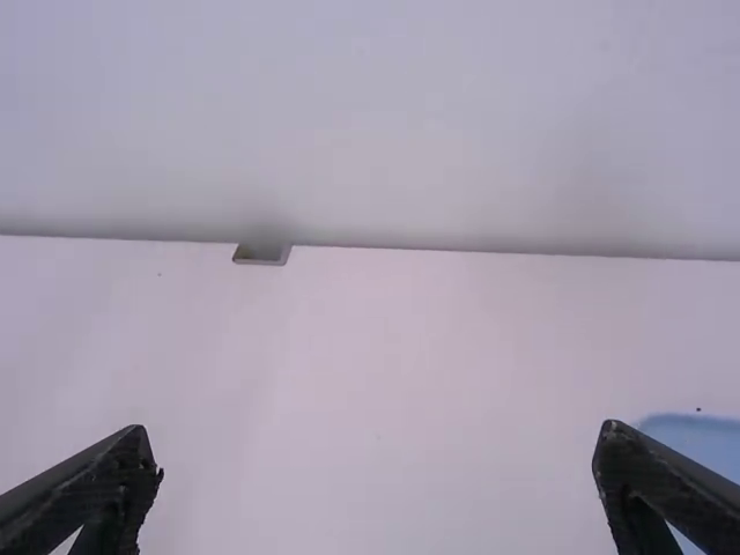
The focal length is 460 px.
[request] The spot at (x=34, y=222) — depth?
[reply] roughly 0.592 metres
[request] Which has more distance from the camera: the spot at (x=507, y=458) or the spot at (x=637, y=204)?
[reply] the spot at (x=637, y=204)
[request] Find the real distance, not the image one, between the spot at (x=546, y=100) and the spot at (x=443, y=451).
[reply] roughly 0.305 metres
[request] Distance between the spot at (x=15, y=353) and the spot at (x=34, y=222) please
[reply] roughly 0.220 metres
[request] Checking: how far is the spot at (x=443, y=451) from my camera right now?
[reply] roughly 0.353 metres
